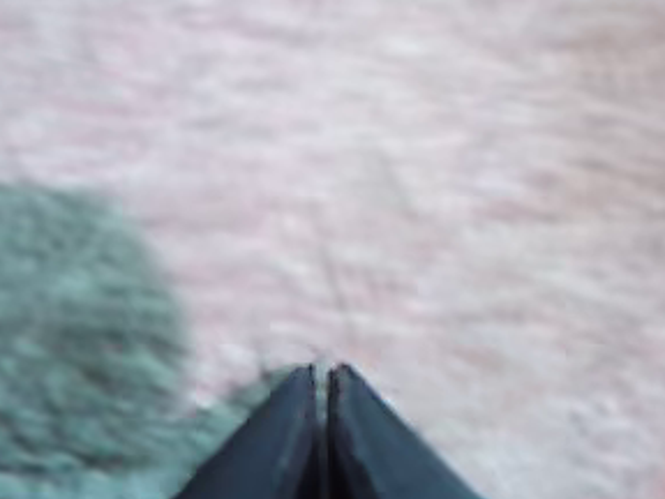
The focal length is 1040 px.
### How far away from the viewer does the spot at (536, 331) sit, in cm?
15.8cm

### Tell me if the spot at (532, 211) is nearer to the camera than 25cm. (Y/N)
Y

### What's the distance from my viewpoint to the spot at (511, 310), in cm?
15.8cm

### Estimate the true distance between the spot at (511, 310) and the spot at (278, 98). (Unit: cm)
4.8cm

